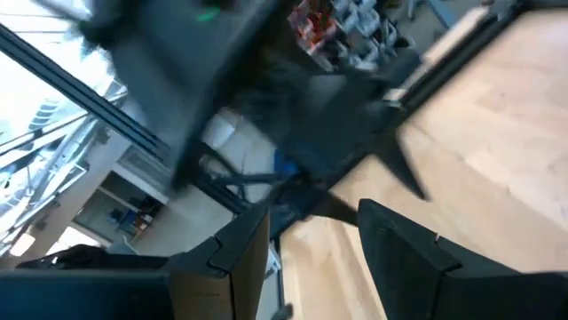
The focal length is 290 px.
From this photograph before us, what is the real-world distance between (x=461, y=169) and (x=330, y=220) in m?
0.284

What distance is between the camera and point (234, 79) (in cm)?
15.2

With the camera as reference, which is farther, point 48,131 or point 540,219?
point 48,131

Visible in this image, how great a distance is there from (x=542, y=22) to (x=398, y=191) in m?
0.398

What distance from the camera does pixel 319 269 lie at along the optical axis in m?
0.561

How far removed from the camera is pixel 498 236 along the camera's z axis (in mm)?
348

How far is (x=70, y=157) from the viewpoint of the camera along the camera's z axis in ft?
15.111

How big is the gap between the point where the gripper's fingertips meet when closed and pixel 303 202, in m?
0.099

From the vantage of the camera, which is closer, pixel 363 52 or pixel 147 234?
pixel 363 52

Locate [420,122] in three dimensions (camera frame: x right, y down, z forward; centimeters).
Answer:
(28.4, -8.4, 60.4)

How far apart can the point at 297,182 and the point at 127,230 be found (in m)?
5.653

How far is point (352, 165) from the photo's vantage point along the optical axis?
27.63 inches

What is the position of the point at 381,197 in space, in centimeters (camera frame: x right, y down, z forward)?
(18.5, 6.9, 55.4)

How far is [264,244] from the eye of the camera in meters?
0.092

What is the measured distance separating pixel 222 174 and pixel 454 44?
2.029 ft

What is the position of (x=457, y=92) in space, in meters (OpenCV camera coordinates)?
(0.345, -0.140, 0.573)

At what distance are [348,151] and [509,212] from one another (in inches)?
12.56

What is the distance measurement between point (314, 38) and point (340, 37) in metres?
0.197

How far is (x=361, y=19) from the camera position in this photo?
2.046m

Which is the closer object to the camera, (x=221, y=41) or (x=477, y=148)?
(x=221, y=41)

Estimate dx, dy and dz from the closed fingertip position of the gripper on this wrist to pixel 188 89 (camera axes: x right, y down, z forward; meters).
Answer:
(-0.058, -0.054, 0.030)

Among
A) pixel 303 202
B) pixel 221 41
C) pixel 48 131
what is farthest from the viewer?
pixel 48 131

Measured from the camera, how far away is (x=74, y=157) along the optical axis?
4.622m

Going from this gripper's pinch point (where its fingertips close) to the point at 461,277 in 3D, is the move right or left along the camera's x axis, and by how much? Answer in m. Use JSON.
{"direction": "right", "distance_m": 0.022}

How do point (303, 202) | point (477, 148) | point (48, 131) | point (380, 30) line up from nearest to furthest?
1. point (303, 202)
2. point (477, 148)
3. point (380, 30)
4. point (48, 131)

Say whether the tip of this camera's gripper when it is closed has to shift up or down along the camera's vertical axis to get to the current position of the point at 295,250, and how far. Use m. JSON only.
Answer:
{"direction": "down", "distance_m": 0.186}

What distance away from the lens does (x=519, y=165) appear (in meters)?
0.382
